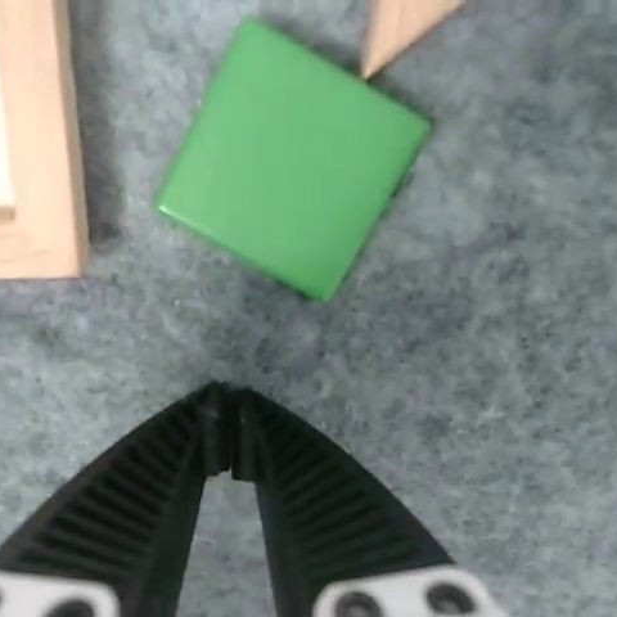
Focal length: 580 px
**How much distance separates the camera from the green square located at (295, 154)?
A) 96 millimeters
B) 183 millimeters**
A

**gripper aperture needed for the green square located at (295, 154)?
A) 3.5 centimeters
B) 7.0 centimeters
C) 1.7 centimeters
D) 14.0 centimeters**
A

